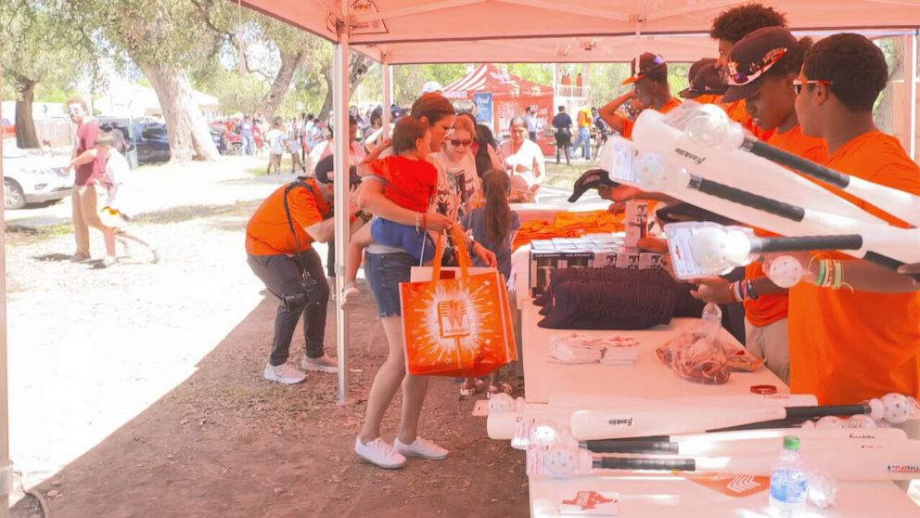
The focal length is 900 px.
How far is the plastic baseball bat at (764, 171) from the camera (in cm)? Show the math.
Opposite edges: (643, 114), (874, 221)
Actual span ≈ 33.6 cm
Span in the image = sqrt((874 - 643)^2 + (221 - 114)^2) = 255 px
Distance = focal length * actual span / span in the image = 900 * 33.6 / 255 = 118.6 cm
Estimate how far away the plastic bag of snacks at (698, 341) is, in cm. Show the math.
Opposite edges: (708, 303), (708, 384)
Actual span ≈ 22.6 cm
Span in the image = 384 - 303 = 81 px
Distance = focal length * actual span / span in the image = 900 * 22.6 / 81 = 251.1 cm
